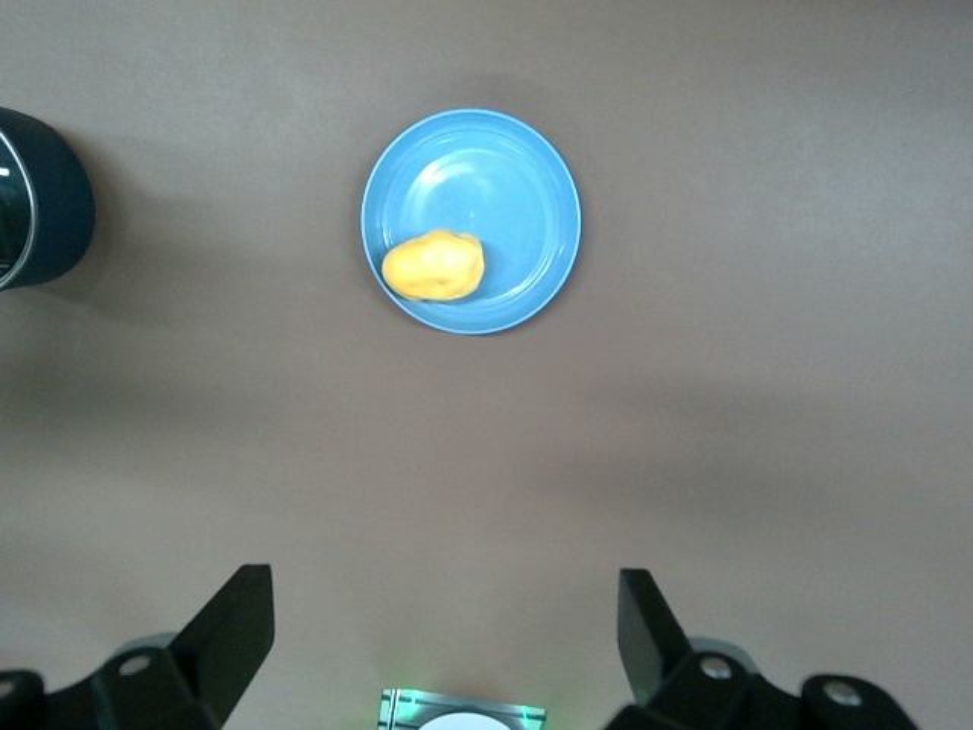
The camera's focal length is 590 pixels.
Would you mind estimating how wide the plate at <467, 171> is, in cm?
19.9 centimeters
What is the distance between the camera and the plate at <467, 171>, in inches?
21.2 inches
